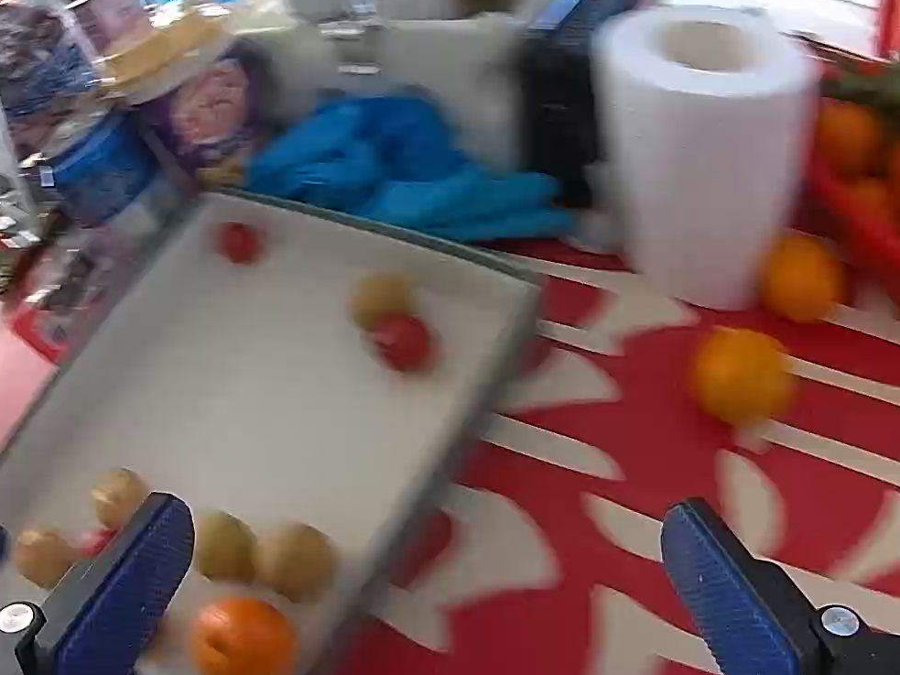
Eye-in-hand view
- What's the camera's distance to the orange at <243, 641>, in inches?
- 6.1 in
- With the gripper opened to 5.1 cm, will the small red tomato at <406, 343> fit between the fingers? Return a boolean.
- true
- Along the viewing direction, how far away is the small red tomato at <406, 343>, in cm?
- 22.2 cm
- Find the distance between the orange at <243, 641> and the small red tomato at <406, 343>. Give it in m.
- 0.126 m
